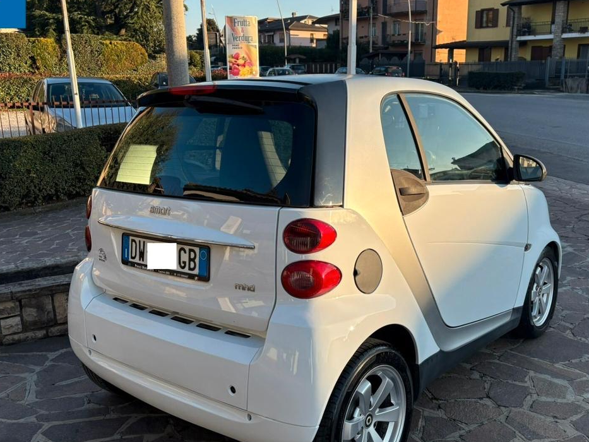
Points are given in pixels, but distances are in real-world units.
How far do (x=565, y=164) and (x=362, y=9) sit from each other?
62434mm

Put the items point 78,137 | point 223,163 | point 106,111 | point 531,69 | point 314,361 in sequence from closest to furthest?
1. point 314,361
2. point 223,163
3. point 78,137
4. point 106,111
5. point 531,69

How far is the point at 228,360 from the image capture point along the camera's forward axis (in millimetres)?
2492

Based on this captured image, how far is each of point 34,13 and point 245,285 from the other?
44.2 metres

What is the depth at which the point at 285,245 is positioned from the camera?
244 centimetres

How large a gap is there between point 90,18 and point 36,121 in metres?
32.1

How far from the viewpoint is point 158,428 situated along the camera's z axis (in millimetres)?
3434

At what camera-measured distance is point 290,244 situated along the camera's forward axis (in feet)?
7.99

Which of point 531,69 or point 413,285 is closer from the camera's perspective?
point 413,285

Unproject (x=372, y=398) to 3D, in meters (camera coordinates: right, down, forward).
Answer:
(0.37, 0.83, 2.78)

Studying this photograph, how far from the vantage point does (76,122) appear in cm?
1288

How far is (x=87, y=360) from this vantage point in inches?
125

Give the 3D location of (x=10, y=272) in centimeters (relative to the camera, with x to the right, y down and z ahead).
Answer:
(-231, 42, 501)

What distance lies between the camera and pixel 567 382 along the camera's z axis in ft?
12.5

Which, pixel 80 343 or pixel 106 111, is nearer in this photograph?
pixel 80 343

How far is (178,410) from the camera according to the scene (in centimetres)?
273

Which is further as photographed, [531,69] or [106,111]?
[531,69]

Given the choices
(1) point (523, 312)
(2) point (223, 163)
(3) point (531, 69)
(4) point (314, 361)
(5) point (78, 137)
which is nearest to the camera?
(4) point (314, 361)

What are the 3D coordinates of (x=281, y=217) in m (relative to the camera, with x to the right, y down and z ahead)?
(-0.05, -0.01, 2.46)

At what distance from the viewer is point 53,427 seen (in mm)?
3456

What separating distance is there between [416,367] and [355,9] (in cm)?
1323

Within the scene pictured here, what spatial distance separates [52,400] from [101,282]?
1090mm

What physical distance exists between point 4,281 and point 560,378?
14.1 feet
